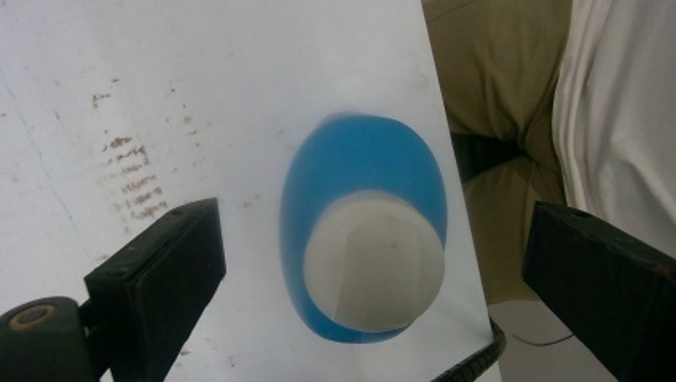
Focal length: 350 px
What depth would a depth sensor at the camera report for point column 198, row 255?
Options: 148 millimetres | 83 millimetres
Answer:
83 millimetres
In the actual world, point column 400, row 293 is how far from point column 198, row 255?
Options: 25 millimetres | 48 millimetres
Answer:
48 millimetres
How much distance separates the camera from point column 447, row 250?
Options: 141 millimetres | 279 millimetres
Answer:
279 millimetres
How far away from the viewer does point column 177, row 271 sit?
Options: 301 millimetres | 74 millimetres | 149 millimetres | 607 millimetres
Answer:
74 millimetres
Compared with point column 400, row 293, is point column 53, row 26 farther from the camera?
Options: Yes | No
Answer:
Yes
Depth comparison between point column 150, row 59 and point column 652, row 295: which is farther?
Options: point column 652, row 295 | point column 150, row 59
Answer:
point column 150, row 59
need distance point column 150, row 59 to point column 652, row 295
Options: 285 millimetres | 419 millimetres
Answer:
285 millimetres
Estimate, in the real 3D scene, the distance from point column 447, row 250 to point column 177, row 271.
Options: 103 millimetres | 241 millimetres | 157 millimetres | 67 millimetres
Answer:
241 millimetres
